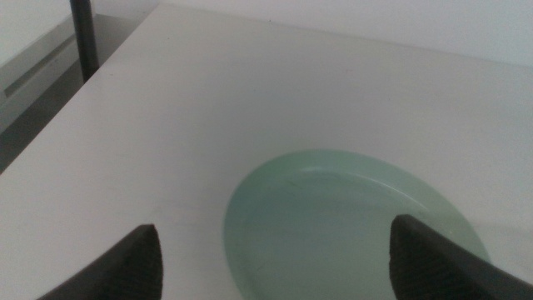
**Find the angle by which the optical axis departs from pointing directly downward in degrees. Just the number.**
52

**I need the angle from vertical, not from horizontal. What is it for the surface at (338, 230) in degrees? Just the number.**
89

